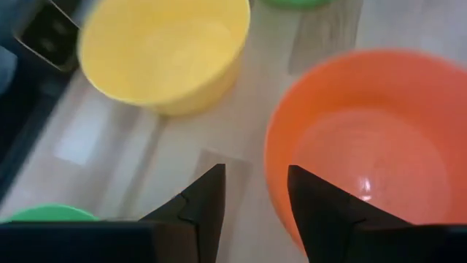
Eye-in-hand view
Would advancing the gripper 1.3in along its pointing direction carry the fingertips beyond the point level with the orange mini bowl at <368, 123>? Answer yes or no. no
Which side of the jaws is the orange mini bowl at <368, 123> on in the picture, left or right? right
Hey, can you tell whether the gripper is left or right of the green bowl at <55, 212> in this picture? right
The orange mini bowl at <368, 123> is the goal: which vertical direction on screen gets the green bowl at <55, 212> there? up
